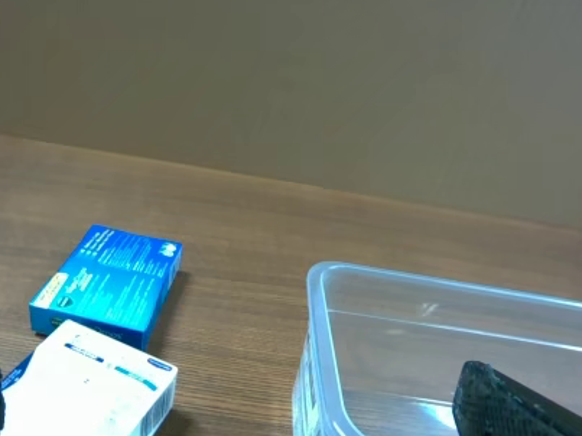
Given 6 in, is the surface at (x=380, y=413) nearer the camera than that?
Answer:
No
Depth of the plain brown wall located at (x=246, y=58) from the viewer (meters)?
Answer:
That's 0.564 m.
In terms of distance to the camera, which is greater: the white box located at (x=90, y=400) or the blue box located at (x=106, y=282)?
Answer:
The blue box is the farther one.
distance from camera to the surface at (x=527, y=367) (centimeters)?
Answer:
Around 32.9 cm.
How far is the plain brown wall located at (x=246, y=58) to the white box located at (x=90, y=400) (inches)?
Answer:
Around 17.4 in.
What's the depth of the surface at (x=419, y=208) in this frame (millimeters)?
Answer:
About 654 mm from the camera.
